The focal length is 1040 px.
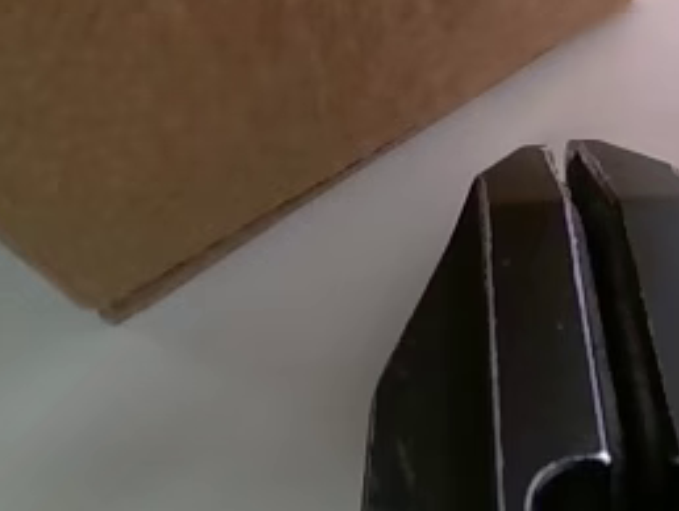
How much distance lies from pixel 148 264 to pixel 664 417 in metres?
0.058

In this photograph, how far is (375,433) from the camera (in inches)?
2.58

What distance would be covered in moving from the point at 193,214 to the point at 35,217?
0.017 meters

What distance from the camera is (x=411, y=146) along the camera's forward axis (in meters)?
0.114

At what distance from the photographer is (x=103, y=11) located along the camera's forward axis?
0.239ft

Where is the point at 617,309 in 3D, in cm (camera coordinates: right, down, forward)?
(1.9, 0.4, 6.7)

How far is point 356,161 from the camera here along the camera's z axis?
0.366 ft

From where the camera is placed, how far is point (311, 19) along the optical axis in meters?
0.087

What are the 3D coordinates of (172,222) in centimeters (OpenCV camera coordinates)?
(-1.6, -0.3, 10.0)

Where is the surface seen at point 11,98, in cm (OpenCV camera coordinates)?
(-2.3, -1.1, 7.6)

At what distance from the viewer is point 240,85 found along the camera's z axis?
8.9cm

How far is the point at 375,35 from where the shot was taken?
94mm

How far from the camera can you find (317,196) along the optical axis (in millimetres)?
113

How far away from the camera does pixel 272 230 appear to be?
4.44 inches
